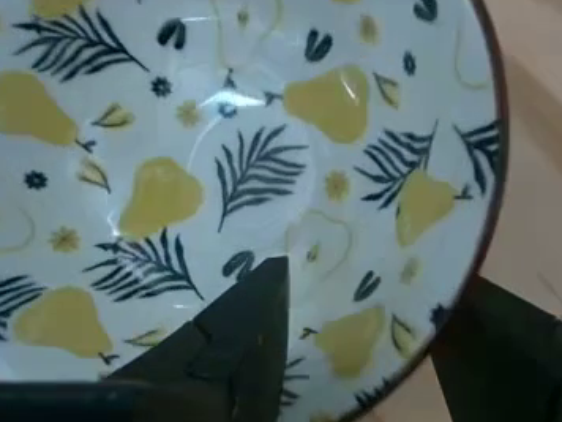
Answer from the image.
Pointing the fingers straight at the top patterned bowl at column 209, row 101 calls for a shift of 4 cm to the left and 3 cm up.
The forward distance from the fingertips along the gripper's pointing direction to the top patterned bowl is 4 cm.
